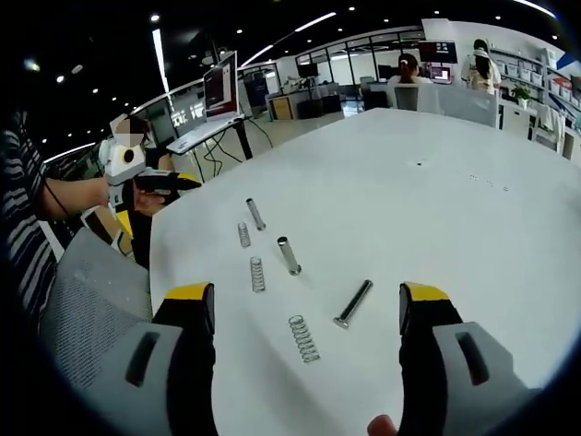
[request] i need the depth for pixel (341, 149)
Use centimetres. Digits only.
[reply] 59.1
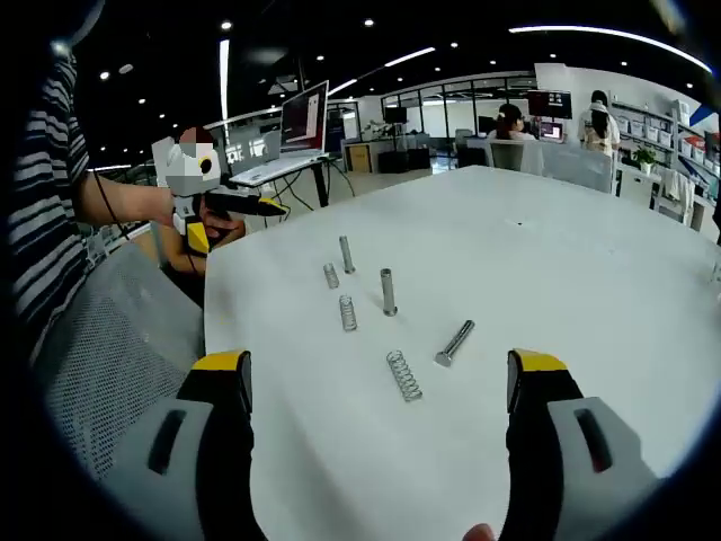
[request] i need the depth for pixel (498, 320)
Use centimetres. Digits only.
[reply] 25.5
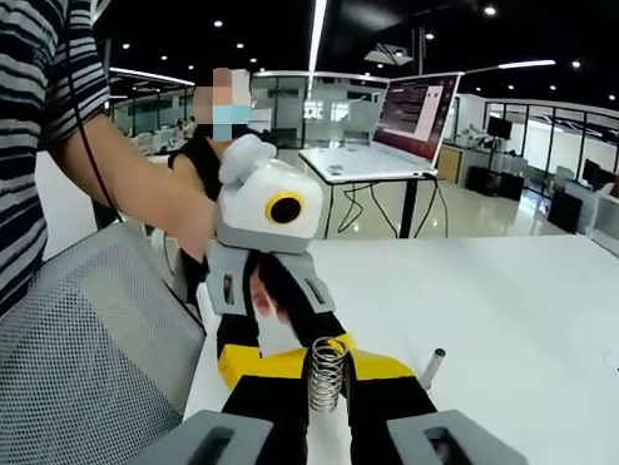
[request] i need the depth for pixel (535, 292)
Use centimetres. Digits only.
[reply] 40.7
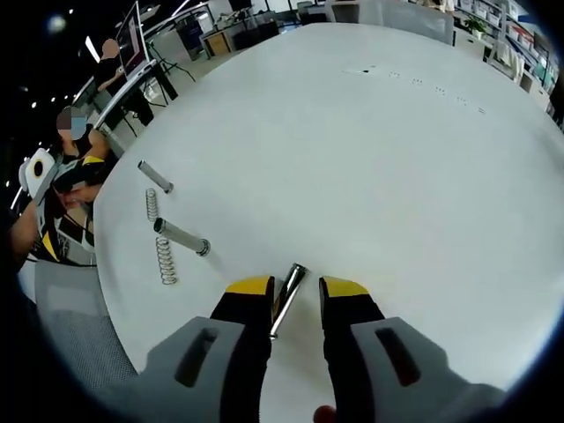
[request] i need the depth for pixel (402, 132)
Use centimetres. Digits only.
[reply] 18.1
